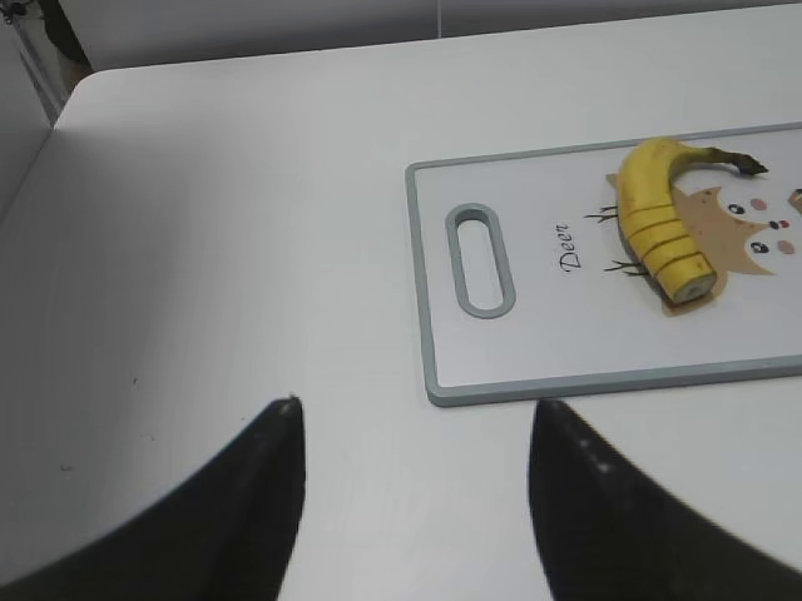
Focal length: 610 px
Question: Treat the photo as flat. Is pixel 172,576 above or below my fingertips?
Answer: Pixel 172,576 appears below the fingertips in the photo.

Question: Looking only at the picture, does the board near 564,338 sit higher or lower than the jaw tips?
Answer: In the picture, the board near 564,338 appears higher than the jaw tips.

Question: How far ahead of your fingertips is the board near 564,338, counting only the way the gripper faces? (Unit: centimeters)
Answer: About 26.0 centimeters, forward only.

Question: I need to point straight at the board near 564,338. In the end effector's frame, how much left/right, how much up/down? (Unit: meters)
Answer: Move the gripper 0.099 meters to the right and 0.102 meters down.

